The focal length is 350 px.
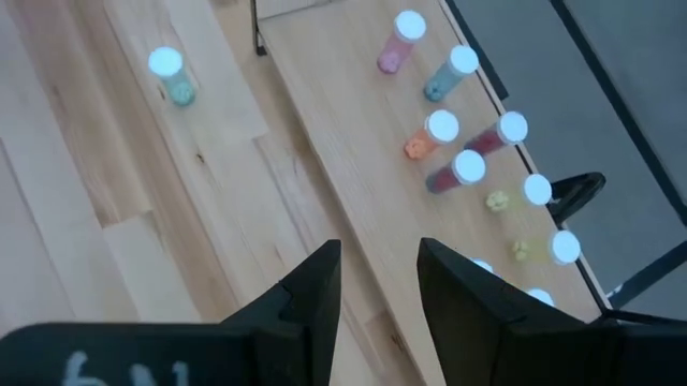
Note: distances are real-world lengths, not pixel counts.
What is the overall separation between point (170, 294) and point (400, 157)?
24.7cm

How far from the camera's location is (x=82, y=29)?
13.37 inches

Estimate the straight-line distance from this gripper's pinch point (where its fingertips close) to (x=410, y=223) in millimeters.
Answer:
220

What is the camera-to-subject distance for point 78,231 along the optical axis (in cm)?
30.6

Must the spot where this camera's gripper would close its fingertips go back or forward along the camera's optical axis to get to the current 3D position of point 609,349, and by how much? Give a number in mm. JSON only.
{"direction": "back", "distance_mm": 72}

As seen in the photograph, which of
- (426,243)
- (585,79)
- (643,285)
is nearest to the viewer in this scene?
(426,243)

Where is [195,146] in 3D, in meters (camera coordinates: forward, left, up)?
(0.341, 0.150, 0.047)

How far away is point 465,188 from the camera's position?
342 mm

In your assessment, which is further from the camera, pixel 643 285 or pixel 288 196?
pixel 643 285

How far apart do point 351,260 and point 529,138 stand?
138.2cm

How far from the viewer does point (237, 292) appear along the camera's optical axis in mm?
324

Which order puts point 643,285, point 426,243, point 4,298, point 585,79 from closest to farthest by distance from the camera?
point 426,243, point 4,298, point 643,285, point 585,79

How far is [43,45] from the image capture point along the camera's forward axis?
12.96 inches

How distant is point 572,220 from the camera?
1427mm

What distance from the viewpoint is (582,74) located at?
5.194 ft

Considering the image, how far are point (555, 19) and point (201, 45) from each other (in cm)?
180.8

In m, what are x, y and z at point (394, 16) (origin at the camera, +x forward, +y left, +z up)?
(0.366, -0.049, 0.188)

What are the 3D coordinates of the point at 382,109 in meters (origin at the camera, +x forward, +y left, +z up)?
(0.341, -0.034, 0.083)

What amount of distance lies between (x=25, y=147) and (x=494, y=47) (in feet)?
5.36

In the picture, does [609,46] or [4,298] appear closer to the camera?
[4,298]

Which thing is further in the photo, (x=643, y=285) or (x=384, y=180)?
(x=643, y=285)

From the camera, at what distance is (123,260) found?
0.31 m

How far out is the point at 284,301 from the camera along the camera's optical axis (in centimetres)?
6.6

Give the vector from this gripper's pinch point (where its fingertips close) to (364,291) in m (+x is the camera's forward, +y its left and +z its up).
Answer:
(0.239, -0.006, -0.078)

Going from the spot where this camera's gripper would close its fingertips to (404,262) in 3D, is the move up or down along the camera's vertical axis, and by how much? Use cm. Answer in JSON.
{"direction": "down", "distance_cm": 4.3}

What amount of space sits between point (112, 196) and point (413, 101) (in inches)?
11.81

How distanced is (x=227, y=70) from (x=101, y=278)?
230 mm
